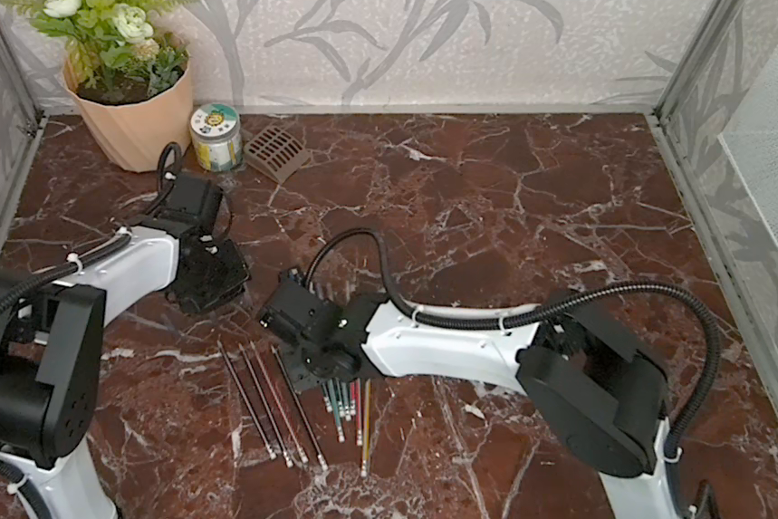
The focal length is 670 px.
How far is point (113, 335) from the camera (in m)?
0.947
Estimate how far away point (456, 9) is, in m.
1.116
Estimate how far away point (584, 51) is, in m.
1.182
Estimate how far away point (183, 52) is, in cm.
106.7
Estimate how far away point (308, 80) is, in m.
1.227
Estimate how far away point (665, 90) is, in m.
1.235
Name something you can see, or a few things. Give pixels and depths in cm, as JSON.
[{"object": "red capped pencil", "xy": [302, 459], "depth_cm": 83.9}, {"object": "black capped pencil", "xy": [321, 464], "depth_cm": 83.8}, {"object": "dark blue pencil thin", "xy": [268, 449], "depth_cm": 84.7}, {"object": "dark blue pencil held", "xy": [286, 459], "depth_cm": 83.8}, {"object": "small tin can", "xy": [216, 127], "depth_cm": 109.8}, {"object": "green plant white flowers", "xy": [119, 51], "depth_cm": 100.2}]
